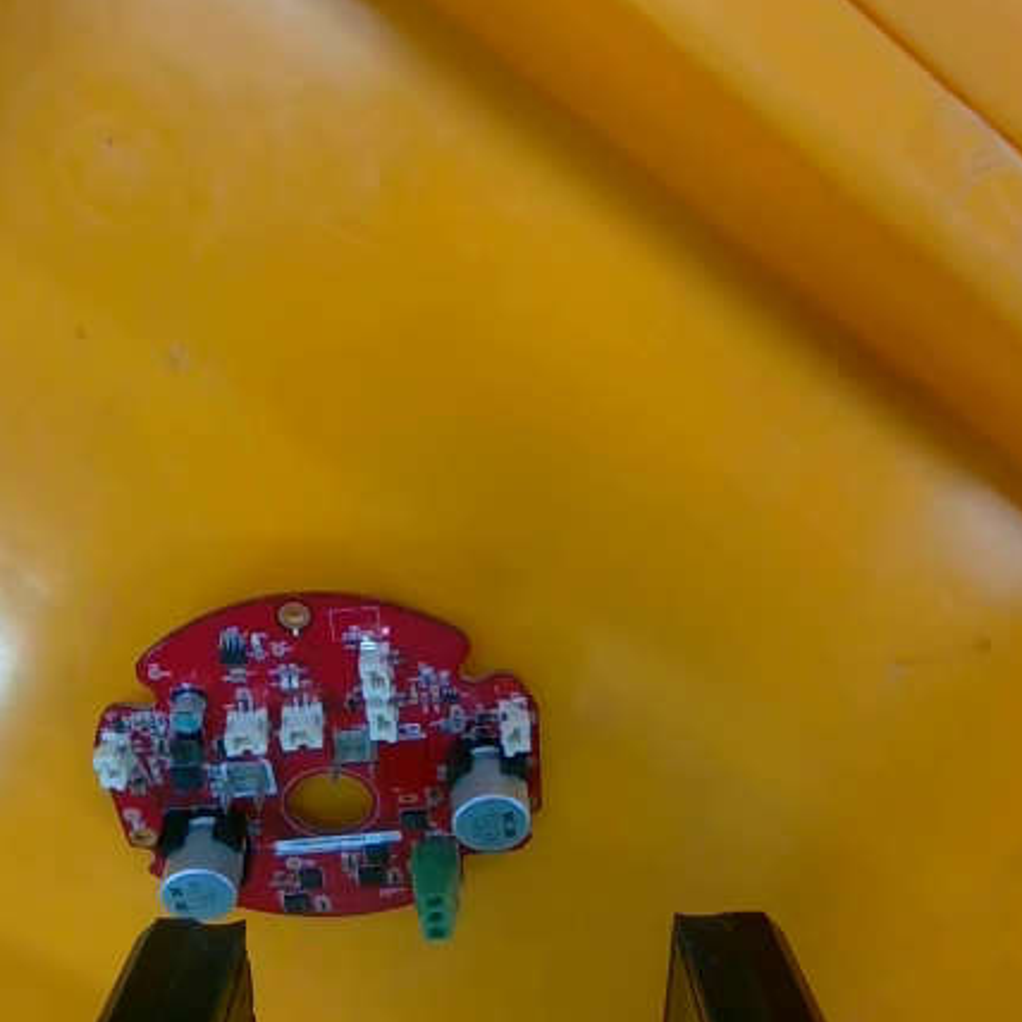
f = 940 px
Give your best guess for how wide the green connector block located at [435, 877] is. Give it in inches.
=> 0.4 in
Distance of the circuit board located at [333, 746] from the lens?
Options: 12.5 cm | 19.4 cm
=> 19.4 cm
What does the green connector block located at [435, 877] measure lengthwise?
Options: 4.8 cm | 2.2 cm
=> 2.2 cm
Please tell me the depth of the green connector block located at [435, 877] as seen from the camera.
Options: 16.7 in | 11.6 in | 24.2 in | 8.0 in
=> 8.0 in
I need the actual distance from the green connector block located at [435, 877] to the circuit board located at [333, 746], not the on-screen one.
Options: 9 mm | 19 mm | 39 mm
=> 39 mm
